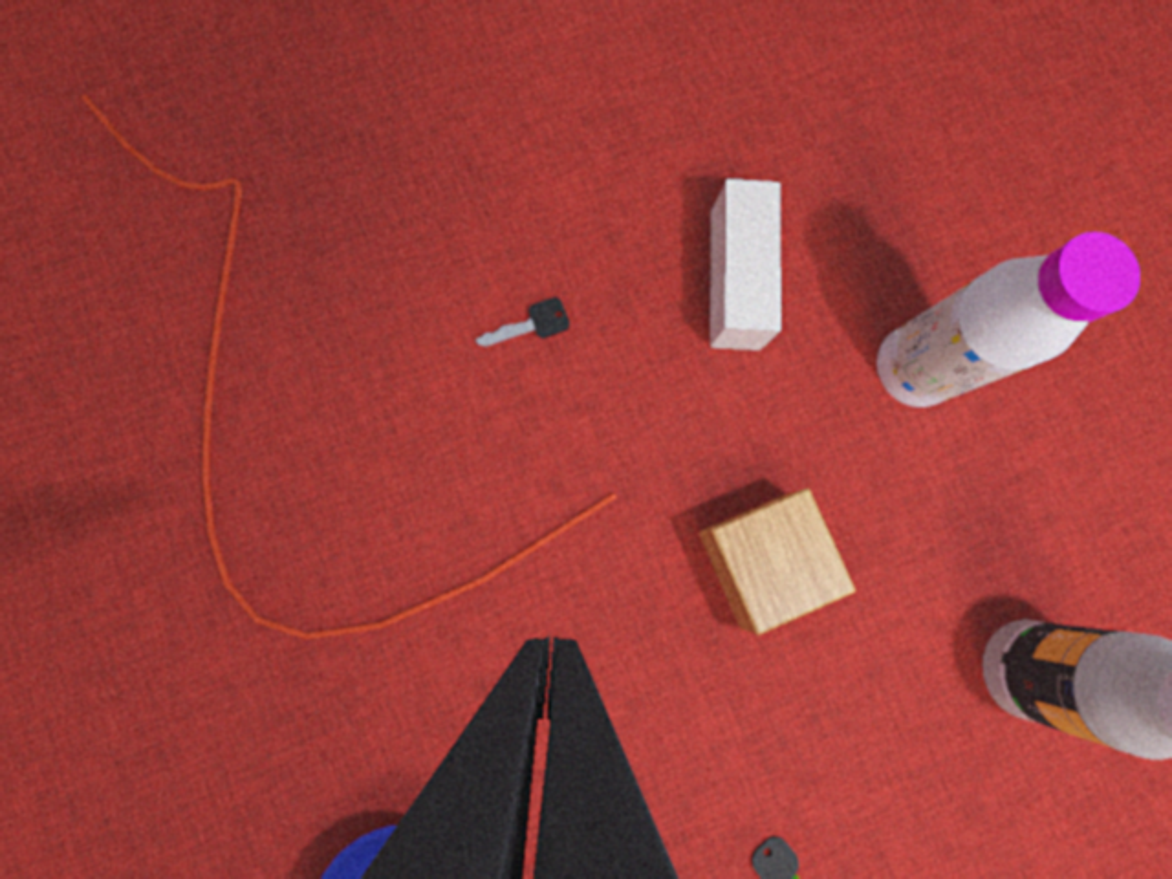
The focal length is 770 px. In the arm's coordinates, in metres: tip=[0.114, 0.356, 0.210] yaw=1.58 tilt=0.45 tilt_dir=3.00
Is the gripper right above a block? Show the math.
Block: pixel (777, 563)
Going straight down, the gripper lands at: (544, 601)
Error right in the picture ≈ 0.108 m
Error up in the picture ≈ 0.019 m
Picture right, in the arm's axes = (cos(yaw), sin(yaw)) = (cos(1.58), sin(1.58)) = (-0.009, 1.000)
Picture up, in the arm's axes = (-sin(yaw), cos(yaw)) = (-1.000, -0.009)
Move = error right · picture right + error up · picture up = 0.108 · (-0.009, 1.000) + 0.019 · (-1.000, -0.009) = (-0.020, 0.108) m
Goal = tip + move = (0.114, 0.356) + (-0.020, 0.108) = (0.094, 0.464) m
Distance to move = √((-0.020)² + 0.108²) = 0.110 m
Lined up (within 0.02 m)? 0.110 ≥ 0.02, so no
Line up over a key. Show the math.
Key: pixel (537, 323)
Going straight down, the gripper lands at: (544, 601)
Error right in the picture ≈ -0.006 m
Error up in the picture ≈ 0.143 m
Picture right, in the arm's axes = (cos(yaw), sin(yaw)) = (cos(1.58), sin(1.58)) = (-0.009, 1.000)
Picture up, in the arm's axes = (-sin(yaw), cos(yaw)) = (-1.000, -0.009)
Move = error right · picture right + error up · picture up = -0.006 · (-0.009, 1.000) + 0.143 · (-1.000, -0.009) = (-0.143, -0.007) m
Goal = tip + move = (0.114, 0.356) + (-0.143, -0.007) = (-0.029, 0.349) m
Distance to move = √((-0.143)² + (-0.007)²) = 0.143 m
Already lined up (within 0.02 m)? 0.143 ≥ 0.02, so no
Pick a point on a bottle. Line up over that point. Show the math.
Bottle: pixel (1008, 319)
Going straight down, the gripper lands at: (544, 601)
Error right in the picture ≈ 0.182 m
Error up in the picture ≈ 0.115 m
Picture right, in the arm's axes = (cos(yaw), sin(yaw)) = (cos(1.58), sin(1.58)) = (-0.009, 1.000)
Picture up, in the arm's axes = (-sin(yaw), cos(yaw)) = (-1.000, -0.009)
Move = error right · picture right + error up · picture up = 0.182 · (-0.009, 1.000) + 0.115 · (-1.000, -0.009) = (-0.117, 0.181) m
Goal = tip + move = (0.114, 0.356) + (-0.117, 0.181) = (-0.003, 0.537) m
Distance to move = √((-0.117)² + 0.181²) = 0.216 m
Already lined up (within 0.02 m)? 0.216 ≥ 0.02, so no
